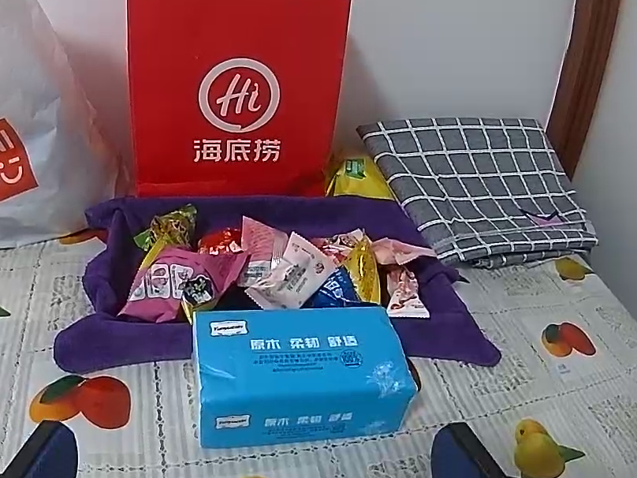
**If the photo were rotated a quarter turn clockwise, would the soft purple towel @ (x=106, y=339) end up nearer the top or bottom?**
Top

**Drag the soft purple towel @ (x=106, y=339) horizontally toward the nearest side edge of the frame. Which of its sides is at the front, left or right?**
Left

